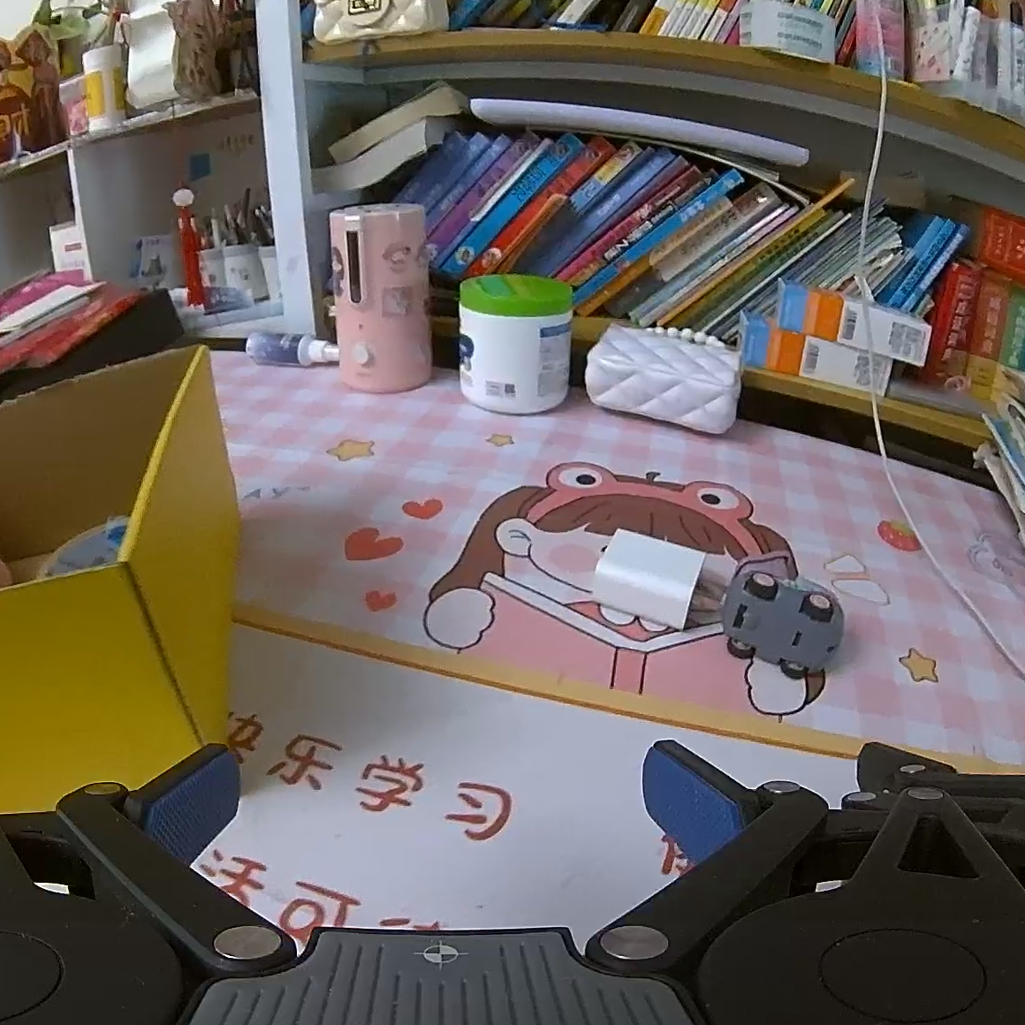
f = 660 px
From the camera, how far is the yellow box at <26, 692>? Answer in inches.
about 7.3in
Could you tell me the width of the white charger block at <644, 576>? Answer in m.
about 0.049m
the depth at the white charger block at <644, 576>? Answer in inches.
about 12.1in
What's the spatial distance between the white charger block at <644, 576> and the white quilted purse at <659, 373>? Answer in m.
about 0.229m
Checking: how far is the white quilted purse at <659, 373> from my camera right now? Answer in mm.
about 462mm
